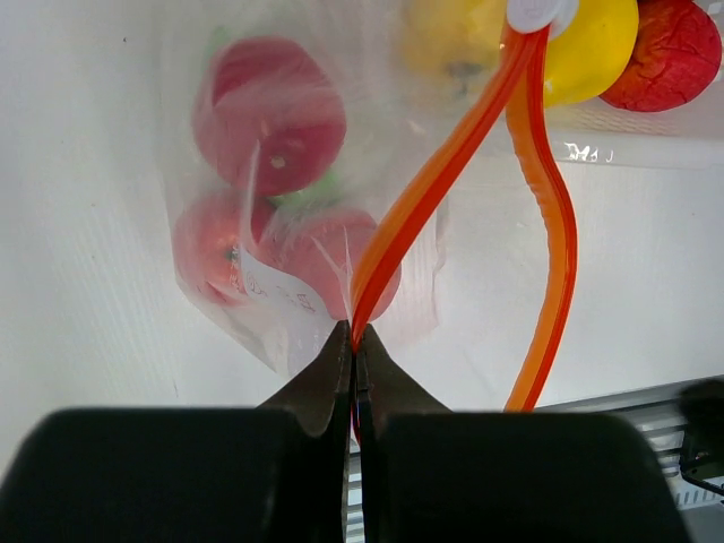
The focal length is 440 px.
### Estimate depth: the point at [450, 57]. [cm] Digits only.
28.9

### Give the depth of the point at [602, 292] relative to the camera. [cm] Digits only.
38.8

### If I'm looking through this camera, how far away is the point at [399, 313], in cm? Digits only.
37.2

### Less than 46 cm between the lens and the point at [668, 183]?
Yes.

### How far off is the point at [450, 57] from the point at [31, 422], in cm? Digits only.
43.7

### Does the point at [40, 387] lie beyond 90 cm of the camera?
No.

